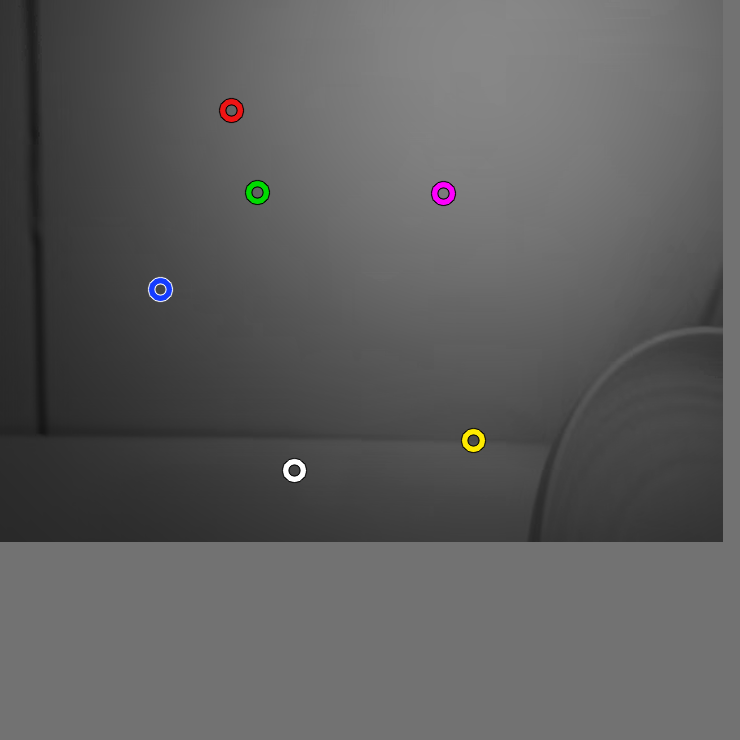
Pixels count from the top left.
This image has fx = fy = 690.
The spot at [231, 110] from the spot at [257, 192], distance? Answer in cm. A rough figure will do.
Approx. 5 cm
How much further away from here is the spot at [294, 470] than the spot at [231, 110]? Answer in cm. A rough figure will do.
Approx. 10 cm
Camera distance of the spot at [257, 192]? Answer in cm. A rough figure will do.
Approx. 43 cm
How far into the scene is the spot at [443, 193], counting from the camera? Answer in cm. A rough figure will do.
Approx. 45 cm
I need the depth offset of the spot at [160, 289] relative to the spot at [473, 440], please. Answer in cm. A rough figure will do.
Approx. -9 cm
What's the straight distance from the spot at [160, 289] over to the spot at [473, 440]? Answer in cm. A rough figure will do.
Approx. 27 cm
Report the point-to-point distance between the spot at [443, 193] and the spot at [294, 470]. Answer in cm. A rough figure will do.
Approx. 23 cm
